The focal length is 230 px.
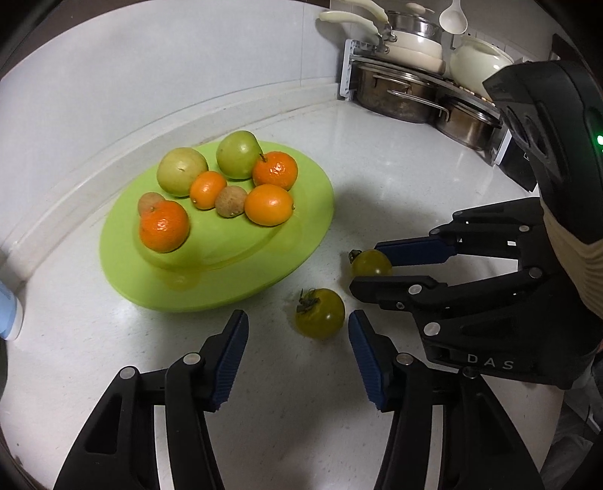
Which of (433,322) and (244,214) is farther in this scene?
(244,214)

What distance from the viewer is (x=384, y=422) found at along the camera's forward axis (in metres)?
0.102

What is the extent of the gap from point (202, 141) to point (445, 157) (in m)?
0.399

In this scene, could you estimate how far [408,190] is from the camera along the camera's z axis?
23.7 cm

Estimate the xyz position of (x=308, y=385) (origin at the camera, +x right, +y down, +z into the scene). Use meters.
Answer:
(0.005, 0.073, 0.118)

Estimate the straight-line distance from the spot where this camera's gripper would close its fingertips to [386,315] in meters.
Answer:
0.062

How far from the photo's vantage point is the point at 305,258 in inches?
5.82

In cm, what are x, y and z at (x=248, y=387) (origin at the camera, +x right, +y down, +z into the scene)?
(-2.9, 7.5, 11.5)

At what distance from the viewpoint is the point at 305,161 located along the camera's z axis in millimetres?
224

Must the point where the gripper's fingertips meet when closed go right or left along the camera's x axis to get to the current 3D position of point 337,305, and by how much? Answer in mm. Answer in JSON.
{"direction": "right", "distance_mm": 21}

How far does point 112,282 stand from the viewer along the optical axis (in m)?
0.128

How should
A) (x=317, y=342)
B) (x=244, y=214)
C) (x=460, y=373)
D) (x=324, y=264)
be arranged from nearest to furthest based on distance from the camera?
(x=460, y=373) < (x=317, y=342) < (x=324, y=264) < (x=244, y=214)

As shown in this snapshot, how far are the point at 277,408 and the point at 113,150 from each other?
0.324m

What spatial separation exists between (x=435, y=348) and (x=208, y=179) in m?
0.195

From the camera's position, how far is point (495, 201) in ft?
0.828

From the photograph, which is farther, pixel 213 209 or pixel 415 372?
pixel 213 209

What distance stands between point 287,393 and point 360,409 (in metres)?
0.043

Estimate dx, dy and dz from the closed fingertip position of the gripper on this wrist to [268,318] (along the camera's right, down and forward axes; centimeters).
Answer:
(-1.9, 0.5, 1.2)

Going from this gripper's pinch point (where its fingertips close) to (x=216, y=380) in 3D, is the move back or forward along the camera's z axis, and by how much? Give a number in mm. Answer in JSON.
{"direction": "back", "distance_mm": 64}

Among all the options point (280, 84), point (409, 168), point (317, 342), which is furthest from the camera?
point (280, 84)

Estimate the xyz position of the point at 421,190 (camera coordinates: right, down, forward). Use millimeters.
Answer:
(146, -79, 241)

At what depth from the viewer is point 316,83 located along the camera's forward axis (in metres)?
0.410

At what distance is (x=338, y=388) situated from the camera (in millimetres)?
116

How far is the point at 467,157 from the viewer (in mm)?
342

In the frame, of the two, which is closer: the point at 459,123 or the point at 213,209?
the point at 213,209

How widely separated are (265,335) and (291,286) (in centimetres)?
3.9

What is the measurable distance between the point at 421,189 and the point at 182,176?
25.9cm
